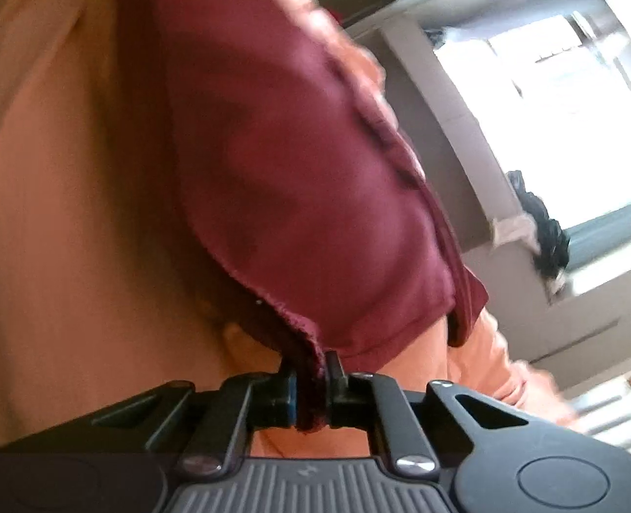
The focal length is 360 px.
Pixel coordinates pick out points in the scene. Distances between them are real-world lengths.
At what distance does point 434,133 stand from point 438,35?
664 mm

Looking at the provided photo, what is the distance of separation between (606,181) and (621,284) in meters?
1.096

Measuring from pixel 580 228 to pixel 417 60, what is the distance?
59.25 inches

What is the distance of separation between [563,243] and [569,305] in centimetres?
34.4

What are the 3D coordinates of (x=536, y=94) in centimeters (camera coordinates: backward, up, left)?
(-207.3, 117.9, -157.5)

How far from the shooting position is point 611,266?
5.411 feet

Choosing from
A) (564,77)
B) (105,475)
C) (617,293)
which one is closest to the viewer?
(105,475)

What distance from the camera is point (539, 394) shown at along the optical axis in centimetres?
71.9

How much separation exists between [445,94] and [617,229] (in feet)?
4.892

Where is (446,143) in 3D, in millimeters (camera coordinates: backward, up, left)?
(-2209, 745, -854)

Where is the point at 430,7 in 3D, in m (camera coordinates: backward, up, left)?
(-1.700, 1.470, -0.675)

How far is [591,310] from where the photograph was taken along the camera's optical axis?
159.4 centimetres

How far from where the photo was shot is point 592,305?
5.211 feet

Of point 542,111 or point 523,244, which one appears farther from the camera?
point 542,111

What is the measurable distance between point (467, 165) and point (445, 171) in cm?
50.8

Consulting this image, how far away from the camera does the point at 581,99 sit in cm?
210.5

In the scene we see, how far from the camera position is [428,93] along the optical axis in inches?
69.29

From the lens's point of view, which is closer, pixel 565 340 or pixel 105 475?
pixel 105 475

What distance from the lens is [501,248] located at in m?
1.730

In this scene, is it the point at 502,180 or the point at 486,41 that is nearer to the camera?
the point at 502,180

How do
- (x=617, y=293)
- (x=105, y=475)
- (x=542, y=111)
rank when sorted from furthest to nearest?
1. (x=542, y=111)
2. (x=617, y=293)
3. (x=105, y=475)

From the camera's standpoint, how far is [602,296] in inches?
61.49

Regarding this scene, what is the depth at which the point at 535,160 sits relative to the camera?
7.482 ft
